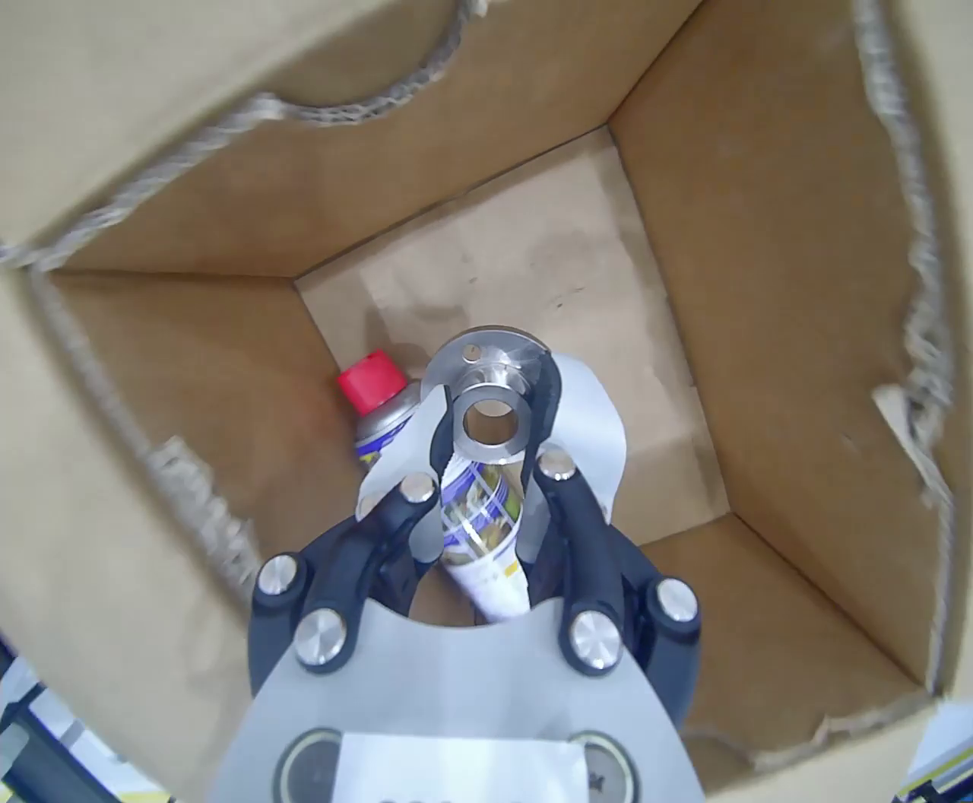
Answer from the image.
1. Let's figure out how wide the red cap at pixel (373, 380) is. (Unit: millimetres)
32 millimeters.
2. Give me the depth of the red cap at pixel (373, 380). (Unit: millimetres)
204 millimeters.
